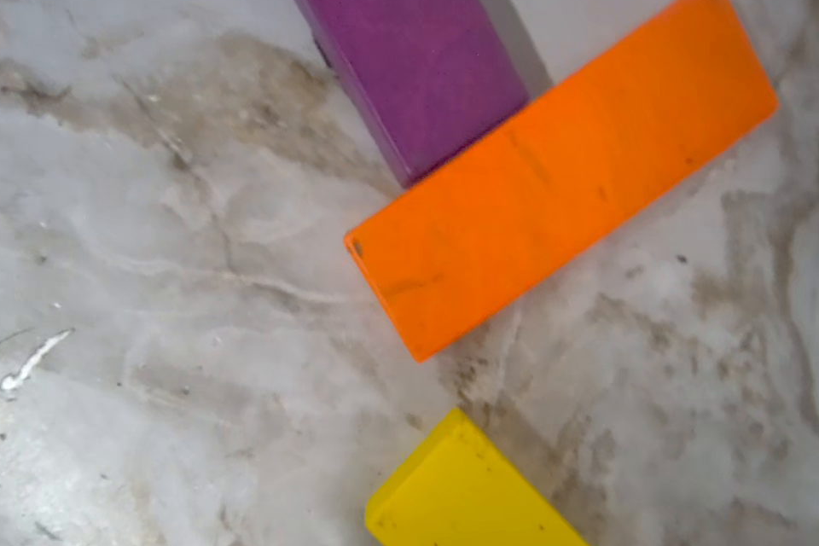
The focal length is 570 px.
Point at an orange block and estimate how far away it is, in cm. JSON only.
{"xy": [535, 194], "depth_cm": 11.4}
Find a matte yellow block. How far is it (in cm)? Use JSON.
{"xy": [461, 517], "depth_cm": 11.9}
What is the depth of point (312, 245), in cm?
12.6
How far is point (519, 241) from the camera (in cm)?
11.5
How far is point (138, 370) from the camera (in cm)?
12.6
